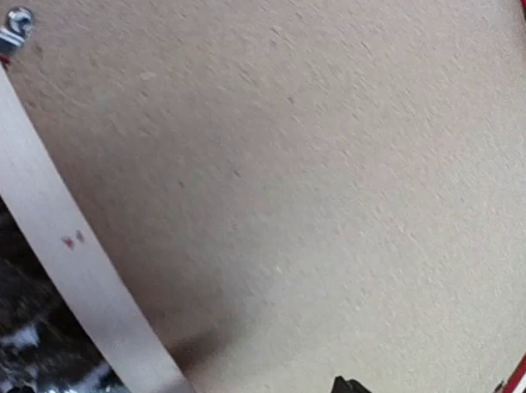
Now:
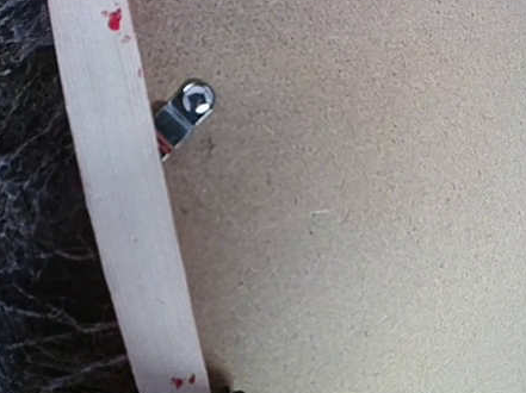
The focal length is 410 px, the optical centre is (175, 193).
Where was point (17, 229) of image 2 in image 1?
out of view
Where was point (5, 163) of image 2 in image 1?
out of view
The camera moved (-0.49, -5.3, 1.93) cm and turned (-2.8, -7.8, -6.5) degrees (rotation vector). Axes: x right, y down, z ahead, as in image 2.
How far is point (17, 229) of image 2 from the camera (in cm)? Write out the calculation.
Same point in image 1: out of view, so can't triangulate
Depth by eye ~ 9.3 cm
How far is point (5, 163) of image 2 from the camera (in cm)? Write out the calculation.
Same point in image 1: out of view, so can't triangulate
Depth by eye ~ 9.1 cm
